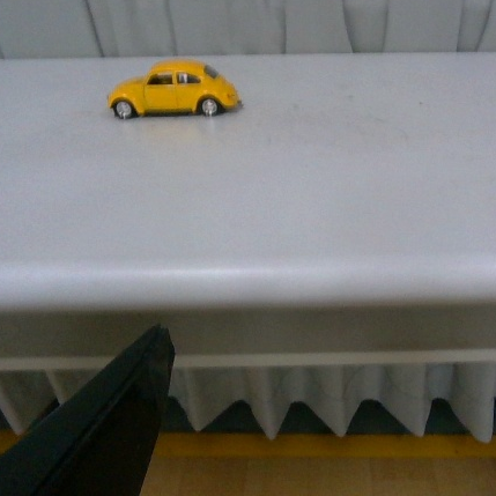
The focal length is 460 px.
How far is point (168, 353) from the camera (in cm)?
9.9
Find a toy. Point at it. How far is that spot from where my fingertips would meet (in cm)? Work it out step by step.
Where the fingertips would meet: pixel (336, 327), depth ≈ 10.0 cm
Toy: pixel (177, 86), depth ≈ 42.9 cm
Forward = object depth - fingertip depth = 42.9 - 10.0 = 32.9 cm
Right of the fingertips ≈ -12.2 cm
Down from the fingertips ≈ -15.1 cm
Straight-line distance = √(forward² + right² + down²) = √(32.9² + (-12.2)² + (-15.1)²) = 38.2 cm
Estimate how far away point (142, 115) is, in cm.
43.5
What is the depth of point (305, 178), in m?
0.332
